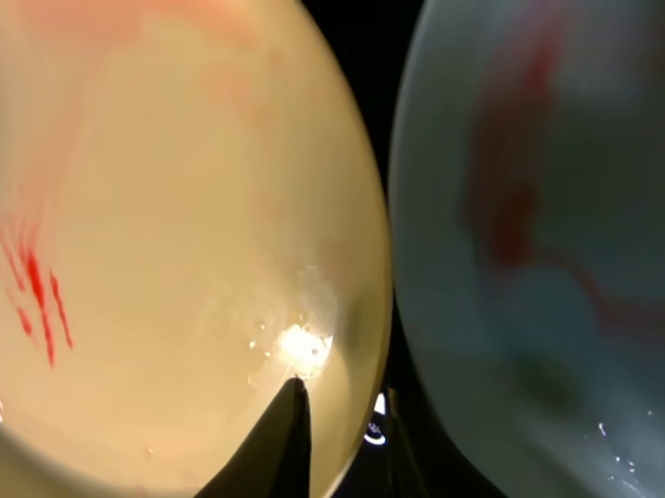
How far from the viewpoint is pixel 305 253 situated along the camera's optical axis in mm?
113

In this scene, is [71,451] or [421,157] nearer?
[421,157]

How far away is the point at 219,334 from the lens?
124 millimetres

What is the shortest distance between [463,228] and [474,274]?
1.1 centimetres

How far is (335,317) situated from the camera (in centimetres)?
11.1

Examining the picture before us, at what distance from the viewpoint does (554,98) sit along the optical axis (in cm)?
8.9

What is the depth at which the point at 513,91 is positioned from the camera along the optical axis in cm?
9.1

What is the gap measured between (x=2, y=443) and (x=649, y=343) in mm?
201

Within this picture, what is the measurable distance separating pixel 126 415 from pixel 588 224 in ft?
0.451

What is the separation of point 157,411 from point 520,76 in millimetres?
131

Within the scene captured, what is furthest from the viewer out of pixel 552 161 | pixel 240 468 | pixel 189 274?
pixel 189 274

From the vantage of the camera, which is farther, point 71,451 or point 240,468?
point 71,451

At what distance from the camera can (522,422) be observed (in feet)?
0.334

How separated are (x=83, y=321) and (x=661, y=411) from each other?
15.3 cm

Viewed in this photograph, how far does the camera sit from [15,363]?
0.151 metres

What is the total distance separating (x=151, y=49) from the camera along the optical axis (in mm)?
117

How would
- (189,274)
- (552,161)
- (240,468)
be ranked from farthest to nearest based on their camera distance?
1. (189,274)
2. (552,161)
3. (240,468)

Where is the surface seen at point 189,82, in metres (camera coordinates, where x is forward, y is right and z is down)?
(0.115, -0.037, -0.043)

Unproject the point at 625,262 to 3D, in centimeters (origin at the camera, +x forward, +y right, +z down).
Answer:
(9.0, 5.9, 0.3)

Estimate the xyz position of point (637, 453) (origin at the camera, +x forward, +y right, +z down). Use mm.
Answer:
(95, 65, 44)

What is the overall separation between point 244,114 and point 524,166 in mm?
67

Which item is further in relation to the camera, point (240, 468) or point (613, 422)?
point (613, 422)

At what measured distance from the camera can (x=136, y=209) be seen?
0.414ft
